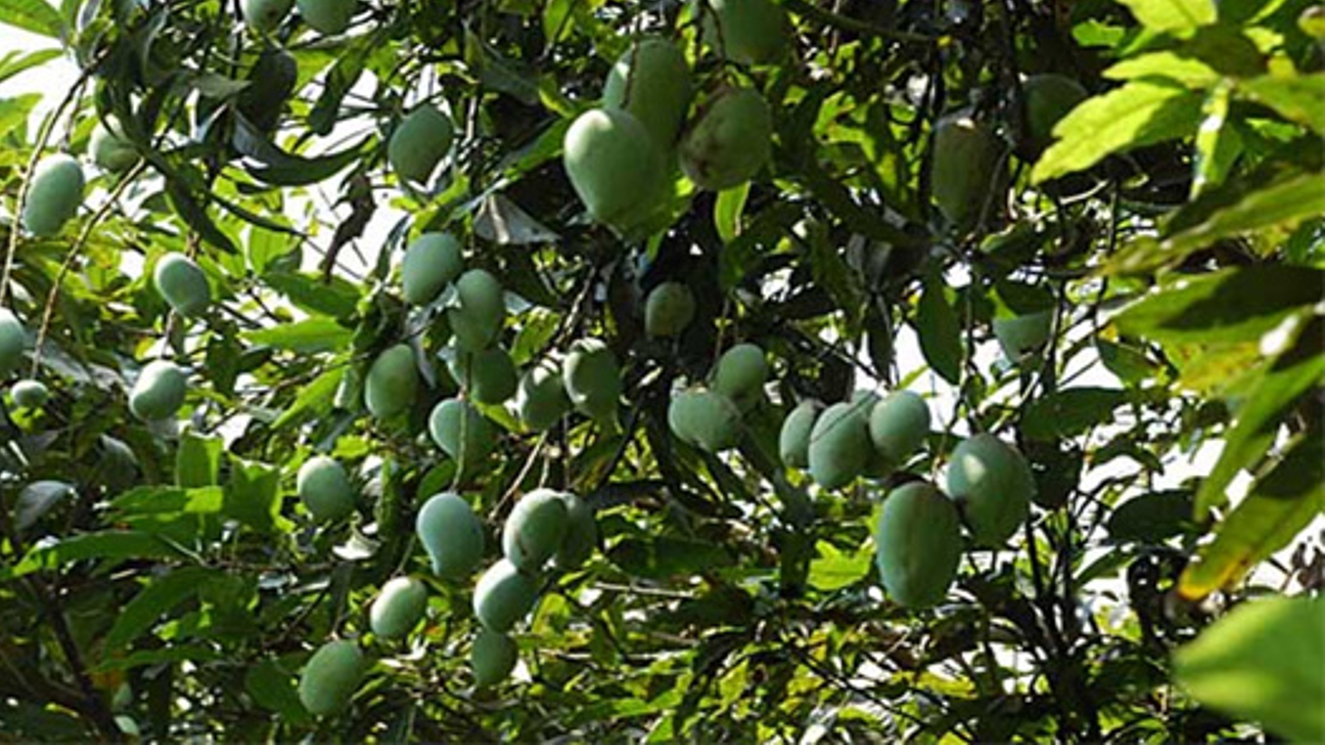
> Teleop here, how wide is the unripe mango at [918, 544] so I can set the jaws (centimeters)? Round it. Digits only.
7
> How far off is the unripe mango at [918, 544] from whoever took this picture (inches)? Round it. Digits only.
96
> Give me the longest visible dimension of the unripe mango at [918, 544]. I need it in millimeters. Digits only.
96
